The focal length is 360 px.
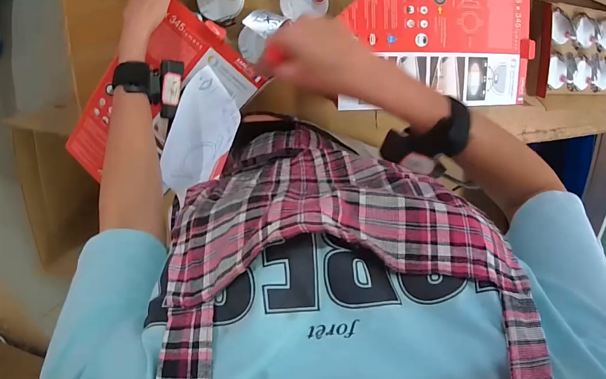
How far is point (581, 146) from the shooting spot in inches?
42.97

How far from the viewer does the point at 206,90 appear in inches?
16.86

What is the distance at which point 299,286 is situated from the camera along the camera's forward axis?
194mm

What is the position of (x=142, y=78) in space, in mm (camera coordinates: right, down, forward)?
(-170, -112, 340)

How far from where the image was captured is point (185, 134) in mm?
448

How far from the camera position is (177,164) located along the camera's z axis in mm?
461

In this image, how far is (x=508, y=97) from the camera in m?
0.490

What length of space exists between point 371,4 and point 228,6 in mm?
189

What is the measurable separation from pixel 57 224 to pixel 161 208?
104.2cm

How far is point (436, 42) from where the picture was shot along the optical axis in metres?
0.449

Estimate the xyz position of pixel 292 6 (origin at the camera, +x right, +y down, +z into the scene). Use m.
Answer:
(-0.011, -0.225, 0.404)

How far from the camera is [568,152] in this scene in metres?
1.163

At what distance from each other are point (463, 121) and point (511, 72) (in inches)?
10.92

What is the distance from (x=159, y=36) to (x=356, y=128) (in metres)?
0.326

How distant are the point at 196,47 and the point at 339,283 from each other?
1.133 feet

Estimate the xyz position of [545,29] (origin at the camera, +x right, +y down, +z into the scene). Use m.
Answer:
(0.419, -0.240, 0.463)

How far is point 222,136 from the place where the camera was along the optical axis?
0.449 m
